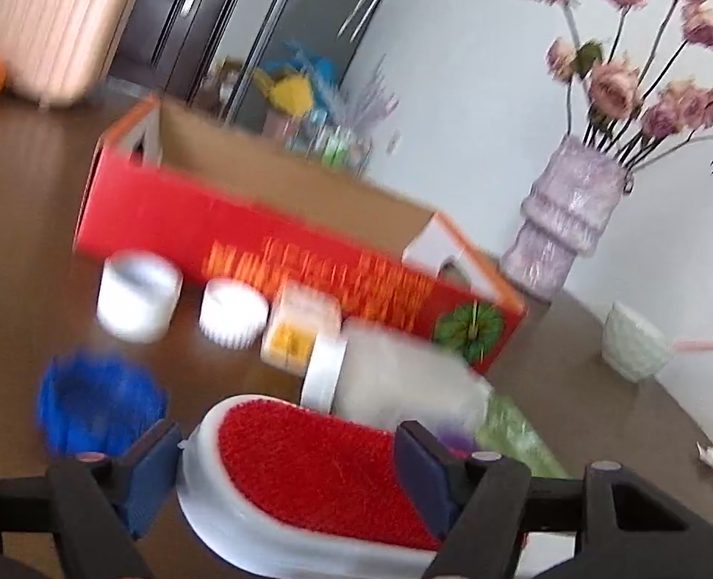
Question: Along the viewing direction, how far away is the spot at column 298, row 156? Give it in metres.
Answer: Close to 0.539 m.

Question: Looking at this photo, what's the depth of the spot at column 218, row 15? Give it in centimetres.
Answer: Looks like 423.8 cm.

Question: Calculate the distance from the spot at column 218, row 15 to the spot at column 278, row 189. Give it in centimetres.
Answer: ~446.6 cm

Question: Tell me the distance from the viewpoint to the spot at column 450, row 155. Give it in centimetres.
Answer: 166.5 cm.

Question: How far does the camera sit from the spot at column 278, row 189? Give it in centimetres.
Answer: Maybe 54.9 cm.

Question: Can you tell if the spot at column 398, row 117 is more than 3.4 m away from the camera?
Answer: No

